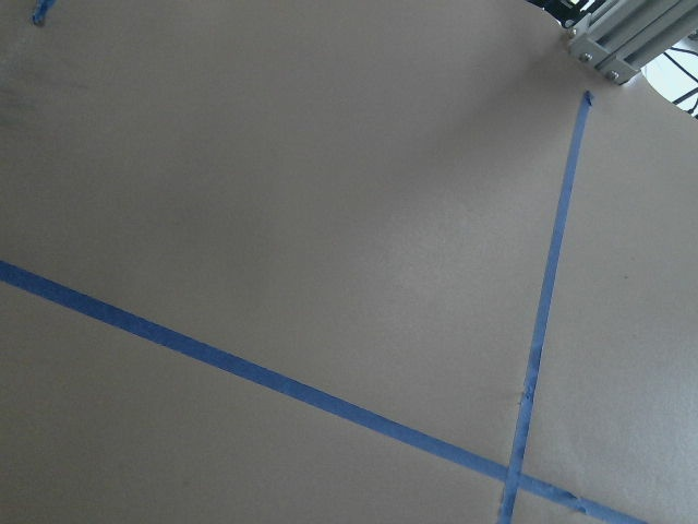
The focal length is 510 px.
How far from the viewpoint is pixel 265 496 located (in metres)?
0.28

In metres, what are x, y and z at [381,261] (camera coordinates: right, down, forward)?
(0.022, -0.002, 0.347)

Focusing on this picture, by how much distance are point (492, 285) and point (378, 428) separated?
0.444 feet

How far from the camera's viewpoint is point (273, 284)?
318 millimetres

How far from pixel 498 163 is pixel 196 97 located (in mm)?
235

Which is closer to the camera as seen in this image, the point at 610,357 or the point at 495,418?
the point at 495,418

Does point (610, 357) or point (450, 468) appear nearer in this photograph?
point (450, 468)

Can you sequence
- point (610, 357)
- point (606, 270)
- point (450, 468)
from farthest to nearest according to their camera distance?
point (606, 270) > point (610, 357) > point (450, 468)

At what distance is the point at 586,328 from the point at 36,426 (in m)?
0.37

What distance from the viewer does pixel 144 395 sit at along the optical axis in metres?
0.28

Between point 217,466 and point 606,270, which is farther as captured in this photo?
point 606,270

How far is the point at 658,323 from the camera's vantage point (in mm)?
420

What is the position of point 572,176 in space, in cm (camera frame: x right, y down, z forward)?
(18.9, -7.5, 43.2)

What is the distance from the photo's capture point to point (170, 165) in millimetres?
316

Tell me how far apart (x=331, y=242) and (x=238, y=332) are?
0.279 feet

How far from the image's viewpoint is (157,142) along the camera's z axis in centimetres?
31.7

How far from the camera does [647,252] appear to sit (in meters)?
0.44

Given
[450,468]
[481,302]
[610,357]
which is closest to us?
[450,468]

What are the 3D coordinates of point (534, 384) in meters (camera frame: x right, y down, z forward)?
(0.131, 0.085, 0.359)

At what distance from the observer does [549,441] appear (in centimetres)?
34.9

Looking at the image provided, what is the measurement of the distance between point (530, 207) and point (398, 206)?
0.387 ft

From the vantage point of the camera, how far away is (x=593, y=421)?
36.7 centimetres

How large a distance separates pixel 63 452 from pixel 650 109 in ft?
1.82
